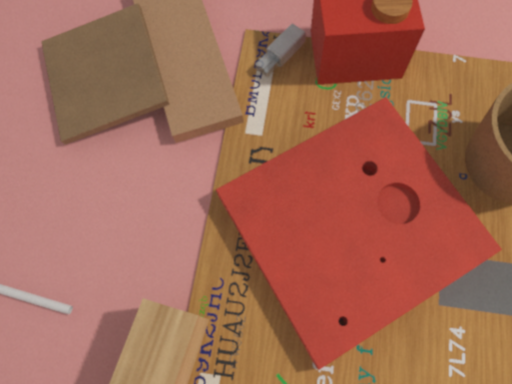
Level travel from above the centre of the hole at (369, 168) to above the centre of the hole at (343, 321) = 101mm
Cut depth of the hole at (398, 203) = 7mm
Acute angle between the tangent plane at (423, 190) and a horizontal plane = 0°
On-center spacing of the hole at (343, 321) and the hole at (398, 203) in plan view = 84mm
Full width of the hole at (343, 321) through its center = 6mm
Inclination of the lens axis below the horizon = 72°
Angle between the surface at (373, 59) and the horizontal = 90°
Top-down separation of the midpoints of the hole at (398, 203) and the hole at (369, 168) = 30mm
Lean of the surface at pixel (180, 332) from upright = 90°
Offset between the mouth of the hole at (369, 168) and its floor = 16mm
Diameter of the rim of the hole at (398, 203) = 29mm
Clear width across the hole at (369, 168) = 11mm
